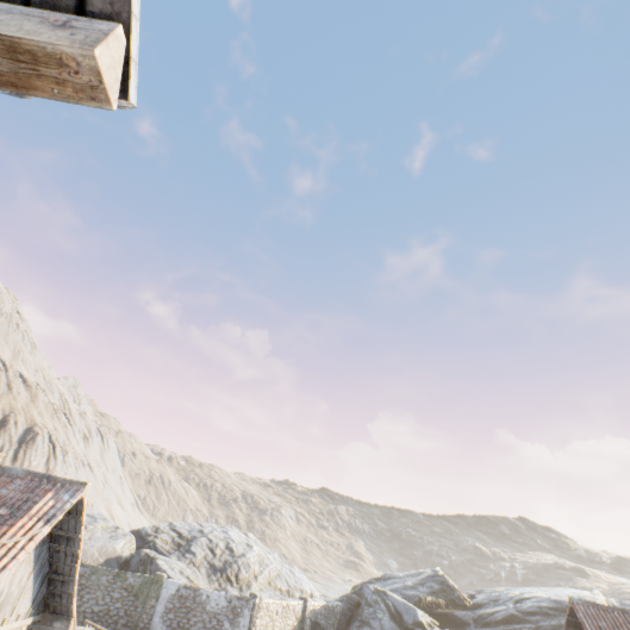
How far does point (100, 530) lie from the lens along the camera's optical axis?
28390 mm

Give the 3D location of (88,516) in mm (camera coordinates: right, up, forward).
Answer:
(-18120, -15878, 30674)

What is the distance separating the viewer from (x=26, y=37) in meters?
1.40

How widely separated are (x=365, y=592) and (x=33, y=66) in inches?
1442

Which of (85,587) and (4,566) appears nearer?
(4,566)

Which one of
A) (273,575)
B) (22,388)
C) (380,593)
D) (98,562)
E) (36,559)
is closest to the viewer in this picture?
(36,559)

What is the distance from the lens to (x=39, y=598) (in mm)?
9795

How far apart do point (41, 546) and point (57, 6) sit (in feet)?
38.6

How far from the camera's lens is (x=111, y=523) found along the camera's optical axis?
1186 inches

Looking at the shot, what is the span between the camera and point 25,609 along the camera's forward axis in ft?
30.4

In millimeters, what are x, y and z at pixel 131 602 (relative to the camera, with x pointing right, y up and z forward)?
(-10843, -16727, 22957)

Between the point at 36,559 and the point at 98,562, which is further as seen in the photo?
the point at 98,562

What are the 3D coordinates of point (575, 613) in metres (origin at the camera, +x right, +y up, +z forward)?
(11.02, -12.60, 17.27)

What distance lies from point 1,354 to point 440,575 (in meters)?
72.5

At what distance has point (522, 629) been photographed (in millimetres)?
29554

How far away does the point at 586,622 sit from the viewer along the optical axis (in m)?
16.3

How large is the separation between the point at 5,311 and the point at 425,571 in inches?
3379

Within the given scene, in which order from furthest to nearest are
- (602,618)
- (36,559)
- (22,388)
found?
(22,388) → (602,618) → (36,559)

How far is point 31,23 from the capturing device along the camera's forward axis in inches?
57.2

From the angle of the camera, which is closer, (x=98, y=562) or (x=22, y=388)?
(x=98, y=562)

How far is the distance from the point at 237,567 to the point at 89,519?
39.8ft

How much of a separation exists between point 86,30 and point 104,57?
0.14 metres

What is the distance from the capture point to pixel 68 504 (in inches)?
341
